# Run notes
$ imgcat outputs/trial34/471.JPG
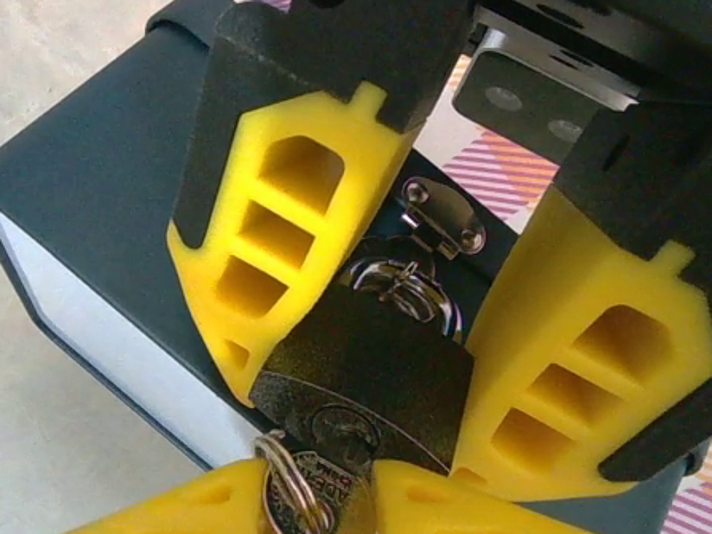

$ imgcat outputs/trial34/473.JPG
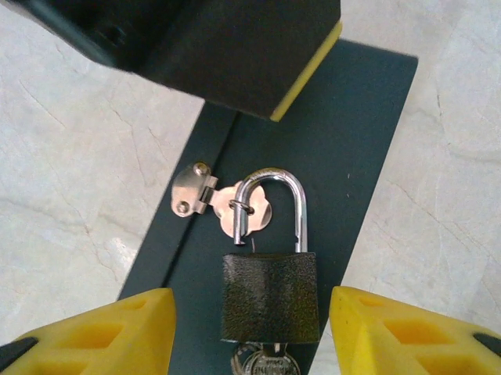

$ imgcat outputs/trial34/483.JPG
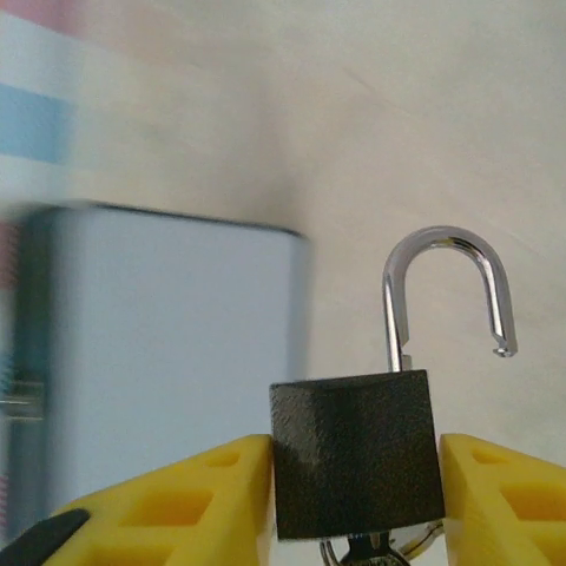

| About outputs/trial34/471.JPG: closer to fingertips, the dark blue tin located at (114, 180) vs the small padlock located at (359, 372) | The small padlock. |
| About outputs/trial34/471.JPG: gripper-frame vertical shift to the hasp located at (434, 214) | 2 centimetres up. |
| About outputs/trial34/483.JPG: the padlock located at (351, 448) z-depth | 9 centimetres. |
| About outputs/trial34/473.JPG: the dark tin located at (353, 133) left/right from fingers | 4 centimetres to the right. |
